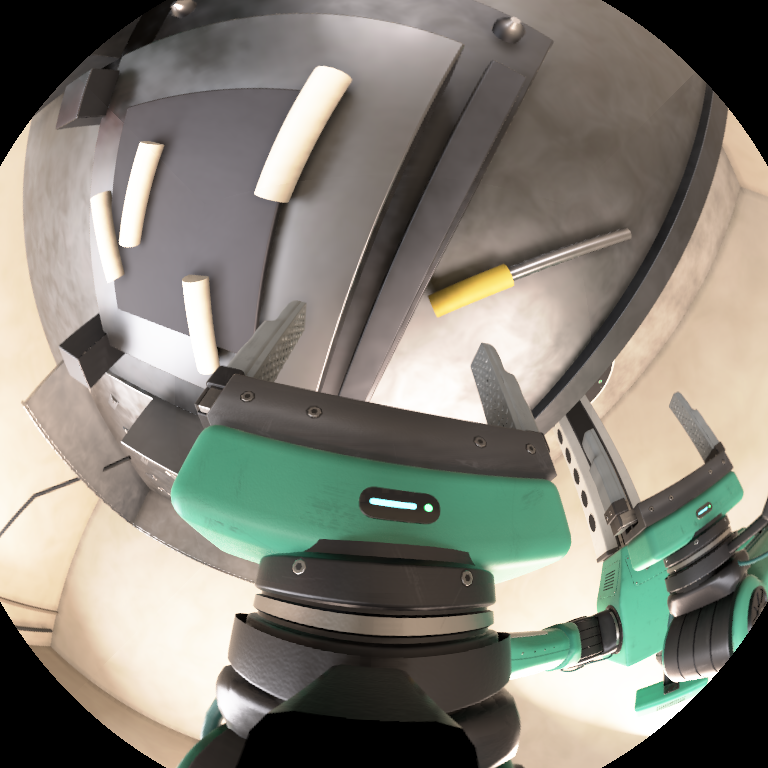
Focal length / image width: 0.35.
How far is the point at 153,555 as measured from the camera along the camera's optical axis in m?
1.276

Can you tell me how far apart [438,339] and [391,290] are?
0.123 metres

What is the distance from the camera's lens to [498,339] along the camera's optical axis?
1.007ft

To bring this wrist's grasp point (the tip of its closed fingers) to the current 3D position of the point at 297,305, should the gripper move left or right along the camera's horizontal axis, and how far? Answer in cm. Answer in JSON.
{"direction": "left", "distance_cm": 5.6}

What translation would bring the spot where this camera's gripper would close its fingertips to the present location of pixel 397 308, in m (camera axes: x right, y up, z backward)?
(0.006, 0.033, -0.058)

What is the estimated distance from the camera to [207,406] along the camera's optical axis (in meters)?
0.076

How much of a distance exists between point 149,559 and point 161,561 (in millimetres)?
120

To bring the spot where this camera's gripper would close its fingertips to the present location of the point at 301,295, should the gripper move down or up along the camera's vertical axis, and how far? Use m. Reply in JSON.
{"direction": "up", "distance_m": 0.030}

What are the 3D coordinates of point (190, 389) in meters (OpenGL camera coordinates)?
(-0.360, -0.010, -0.404)

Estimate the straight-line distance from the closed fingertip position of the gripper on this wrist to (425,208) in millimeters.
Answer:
102

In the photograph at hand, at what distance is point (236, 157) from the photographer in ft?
0.333

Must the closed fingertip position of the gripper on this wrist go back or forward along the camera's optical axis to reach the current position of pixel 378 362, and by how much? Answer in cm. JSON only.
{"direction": "forward", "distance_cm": 9.5}

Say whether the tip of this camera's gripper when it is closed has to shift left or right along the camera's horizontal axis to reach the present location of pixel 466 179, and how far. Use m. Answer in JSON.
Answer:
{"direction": "right", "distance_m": 0.054}

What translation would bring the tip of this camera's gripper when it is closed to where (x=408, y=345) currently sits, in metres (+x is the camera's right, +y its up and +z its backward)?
(0.024, 0.016, -0.161)

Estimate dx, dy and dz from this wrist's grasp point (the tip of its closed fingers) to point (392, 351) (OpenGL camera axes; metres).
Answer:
(0.003, 0.003, -0.116)

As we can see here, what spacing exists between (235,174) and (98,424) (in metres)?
0.968

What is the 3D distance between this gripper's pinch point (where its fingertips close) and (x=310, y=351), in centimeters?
7.4

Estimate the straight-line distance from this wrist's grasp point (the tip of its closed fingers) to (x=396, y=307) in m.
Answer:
0.067

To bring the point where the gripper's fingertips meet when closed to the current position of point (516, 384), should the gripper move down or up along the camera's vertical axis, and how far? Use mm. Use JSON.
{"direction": "down", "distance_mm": 31}

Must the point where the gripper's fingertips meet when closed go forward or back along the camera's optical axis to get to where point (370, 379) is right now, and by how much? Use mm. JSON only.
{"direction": "forward", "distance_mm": 110}
